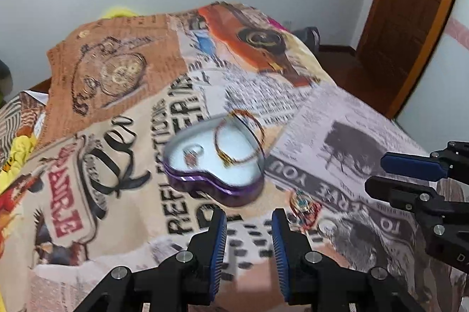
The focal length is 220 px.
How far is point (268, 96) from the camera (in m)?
0.313
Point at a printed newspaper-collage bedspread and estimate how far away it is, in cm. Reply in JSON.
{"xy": [106, 152], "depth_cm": 24.4}
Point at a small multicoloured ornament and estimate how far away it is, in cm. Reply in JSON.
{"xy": [303, 204], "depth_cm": 20.8}
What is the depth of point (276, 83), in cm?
33.9
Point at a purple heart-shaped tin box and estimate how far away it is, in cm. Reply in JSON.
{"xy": [214, 180], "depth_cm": 18.7}
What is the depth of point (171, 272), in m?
0.068
